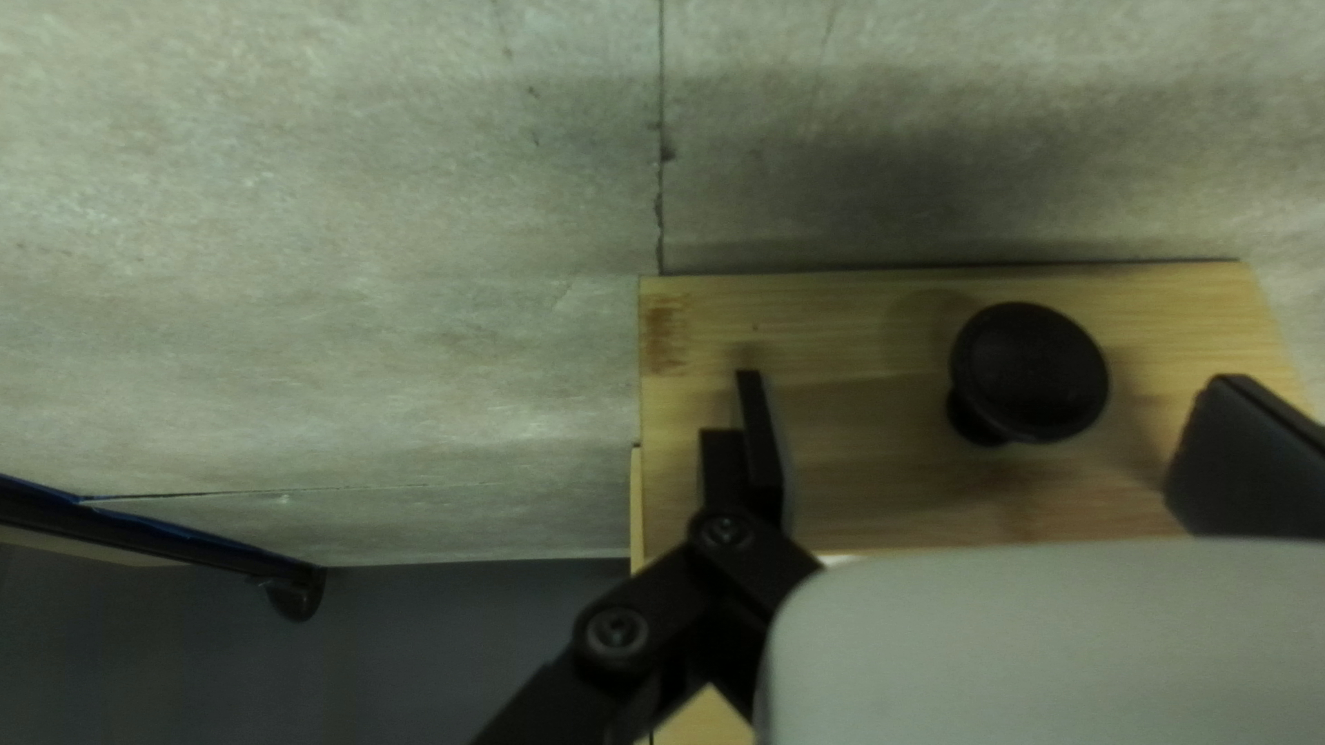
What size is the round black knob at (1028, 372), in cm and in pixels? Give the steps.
True size ≈ 3.1 cm
Opposite edges: (951, 377), (1106, 368)
Apparent size = √((1106 − 951)² + (377 − 368)²) = 155 px
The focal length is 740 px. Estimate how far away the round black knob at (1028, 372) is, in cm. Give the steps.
Distance = focal length × true size ÷ apparent size = 740 × 3.1 ÷ 155 = 14.8 cm
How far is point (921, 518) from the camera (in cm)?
15.8
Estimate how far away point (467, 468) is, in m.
0.36
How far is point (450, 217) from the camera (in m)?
0.16
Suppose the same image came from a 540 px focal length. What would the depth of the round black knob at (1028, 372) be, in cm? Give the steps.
Distance = focal length × true size ÷ apparent size = 540 × 3.1 ÷ 155 = 10.8 cm
